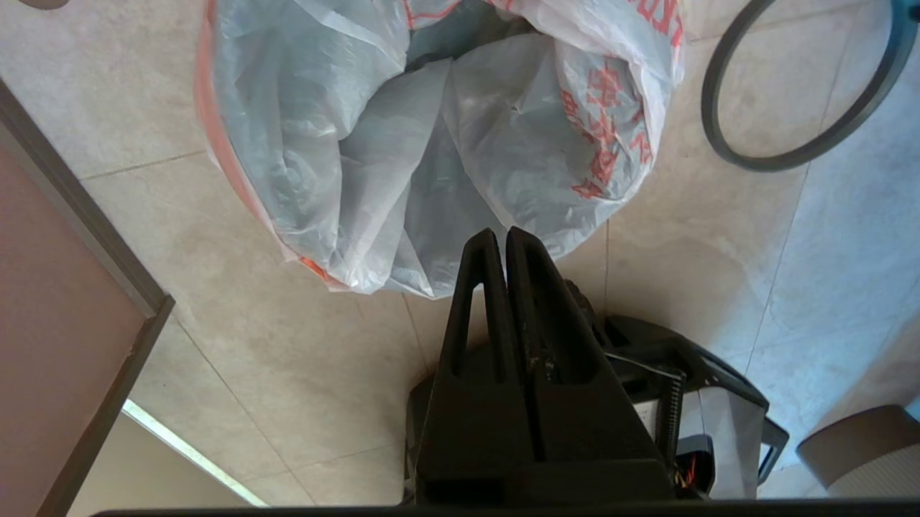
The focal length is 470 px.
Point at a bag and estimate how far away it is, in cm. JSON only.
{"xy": [420, 120], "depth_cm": 36.2}
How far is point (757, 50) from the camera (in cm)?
57.1
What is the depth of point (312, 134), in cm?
28.7
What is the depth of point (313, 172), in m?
0.28
